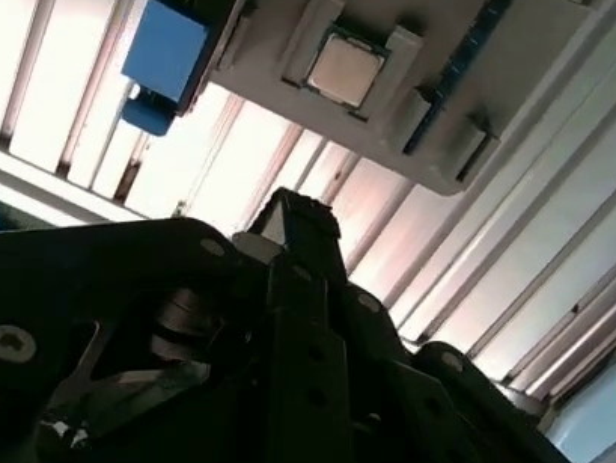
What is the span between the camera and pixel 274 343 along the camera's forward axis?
9.0 centimetres

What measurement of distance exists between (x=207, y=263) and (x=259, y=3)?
254 mm

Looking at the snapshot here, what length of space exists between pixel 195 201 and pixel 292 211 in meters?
0.244

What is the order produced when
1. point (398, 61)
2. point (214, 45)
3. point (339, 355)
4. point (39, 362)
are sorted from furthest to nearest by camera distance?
1. point (398, 61)
2. point (214, 45)
3. point (339, 355)
4. point (39, 362)

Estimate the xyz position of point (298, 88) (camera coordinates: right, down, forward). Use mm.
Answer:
(-6, -79, 339)

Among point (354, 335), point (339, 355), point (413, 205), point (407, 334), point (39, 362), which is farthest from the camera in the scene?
point (407, 334)

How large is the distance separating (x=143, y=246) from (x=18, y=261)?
0.90 inches

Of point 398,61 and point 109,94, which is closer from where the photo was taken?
point 398,61

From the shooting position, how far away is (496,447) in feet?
0.348

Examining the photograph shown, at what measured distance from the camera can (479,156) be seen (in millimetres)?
349

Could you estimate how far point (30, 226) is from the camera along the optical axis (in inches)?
51.29

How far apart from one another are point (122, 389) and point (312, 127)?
11.10 inches

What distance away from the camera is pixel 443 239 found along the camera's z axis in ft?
1.341

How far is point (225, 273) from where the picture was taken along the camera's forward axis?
0.352 feet

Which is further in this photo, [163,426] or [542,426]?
[542,426]

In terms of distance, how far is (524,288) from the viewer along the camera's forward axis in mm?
428

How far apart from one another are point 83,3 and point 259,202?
0.157 metres

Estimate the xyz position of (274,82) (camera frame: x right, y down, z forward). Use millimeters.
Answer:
(-19, -83, 339)

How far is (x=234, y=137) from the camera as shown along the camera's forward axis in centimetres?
37.2

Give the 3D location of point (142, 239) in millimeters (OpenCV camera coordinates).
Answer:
(-29, 1, 103)

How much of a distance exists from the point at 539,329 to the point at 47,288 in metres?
0.423

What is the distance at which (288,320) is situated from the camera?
9.7 cm
